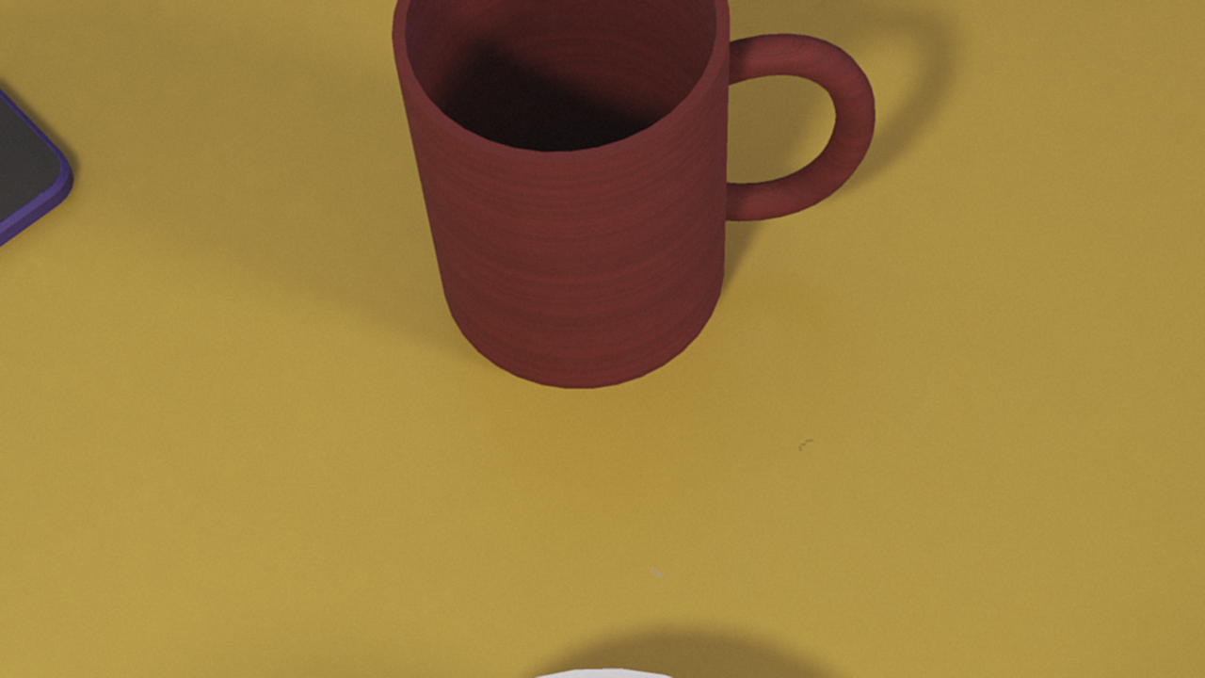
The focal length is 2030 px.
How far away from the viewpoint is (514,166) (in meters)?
0.44

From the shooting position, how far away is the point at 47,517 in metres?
0.52

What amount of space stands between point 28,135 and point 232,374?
0.316 feet

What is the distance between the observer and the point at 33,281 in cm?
55.5

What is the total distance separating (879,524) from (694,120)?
0.12 m

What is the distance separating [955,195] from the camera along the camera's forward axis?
0.56 m

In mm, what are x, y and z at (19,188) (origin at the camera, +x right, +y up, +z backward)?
(-161, 41, -560)

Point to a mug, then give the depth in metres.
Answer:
(609, 217), 0.462 metres

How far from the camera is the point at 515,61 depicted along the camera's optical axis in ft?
1.72

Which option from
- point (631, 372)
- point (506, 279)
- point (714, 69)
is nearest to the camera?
point (714, 69)

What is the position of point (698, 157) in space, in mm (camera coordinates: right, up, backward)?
(22, 42, -466)

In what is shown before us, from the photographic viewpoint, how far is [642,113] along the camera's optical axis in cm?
54.3

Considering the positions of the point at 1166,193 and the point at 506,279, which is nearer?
the point at 506,279

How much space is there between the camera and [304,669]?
0.50 m

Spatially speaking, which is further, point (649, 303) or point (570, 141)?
point (570, 141)

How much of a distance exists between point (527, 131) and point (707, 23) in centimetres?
9.0

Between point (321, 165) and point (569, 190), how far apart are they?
14.1 cm

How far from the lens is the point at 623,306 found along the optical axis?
1.636 feet
